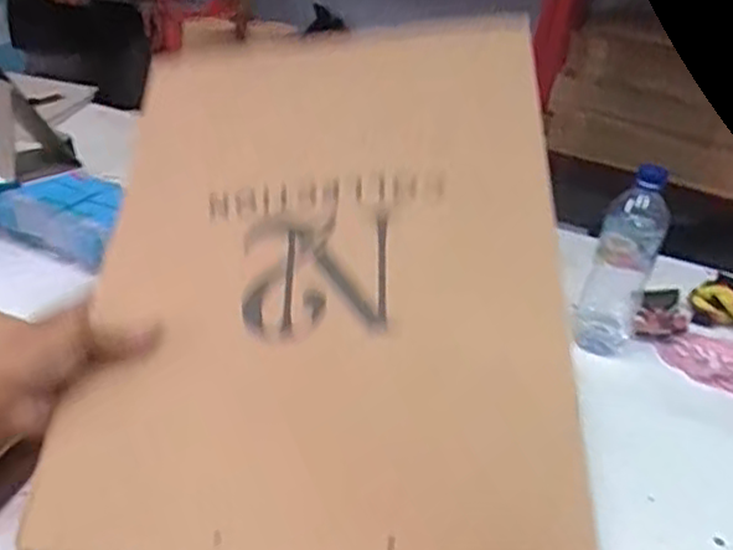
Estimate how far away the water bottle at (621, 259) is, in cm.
88.8
